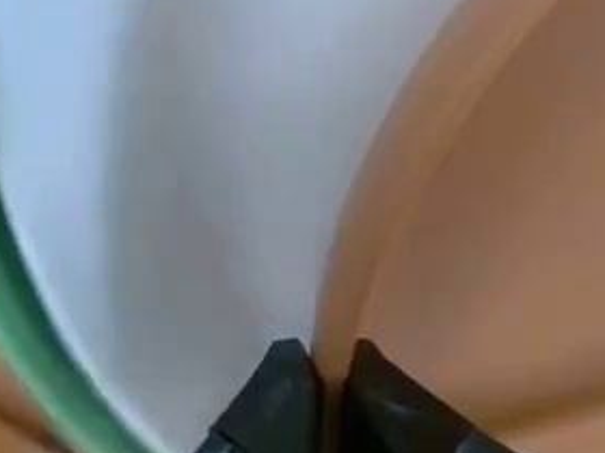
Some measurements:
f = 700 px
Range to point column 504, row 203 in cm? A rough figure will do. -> 12 centimeters
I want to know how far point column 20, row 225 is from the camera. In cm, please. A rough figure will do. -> 13 centimeters
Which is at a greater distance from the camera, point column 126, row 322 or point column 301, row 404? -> point column 126, row 322
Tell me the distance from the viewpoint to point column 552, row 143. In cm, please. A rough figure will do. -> 12 centimeters
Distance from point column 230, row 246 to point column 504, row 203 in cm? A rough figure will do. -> 5 centimeters
